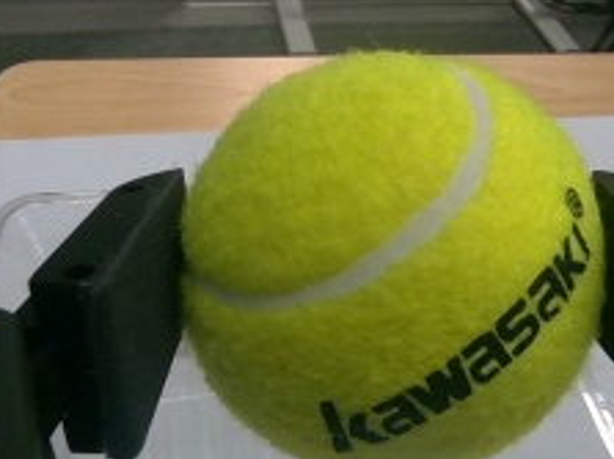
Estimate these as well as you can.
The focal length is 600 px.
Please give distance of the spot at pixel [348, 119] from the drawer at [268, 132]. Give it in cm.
I don't see any drawer in this image.
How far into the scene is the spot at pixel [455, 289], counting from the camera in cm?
7.9 centimetres
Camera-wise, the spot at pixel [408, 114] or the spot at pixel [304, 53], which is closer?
the spot at pixel [408, 114]
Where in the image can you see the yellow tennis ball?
[389, 265]
